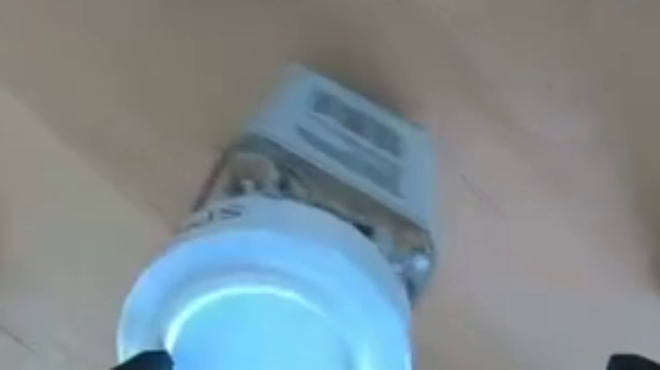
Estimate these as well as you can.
Checking: how far is the surface at (59, 283) from my camera right now? Answer: The depth is 0.229 m.
Checking: how far is the surface at (310, 71) from my camera right now? Answer: The depth is 0.194 m.
Checking: how far is the surface at (16, 109) from my camera right now? Answer: The depth is 0.211 m.
Checking: how far is the surface at (89, 233) from my camera right now? Answer: The depth is 0.222 m.
Checking: how far is the surface at (554, 294) from my camera right now? Answer: The depth is 0.215 m.
Checking: how far is the surface at (622, 129) from my camera right now? Answer: The depth is 0.198 m.
Estimate how far from the lens the surface at (202, 14) is. Answer: The surface at (202, 14) sits about 0.198 m away.
Measure how far the surface at (59, 283) and the surface at (16, 109) are from each other. Answer: I'd say 0.055 m.
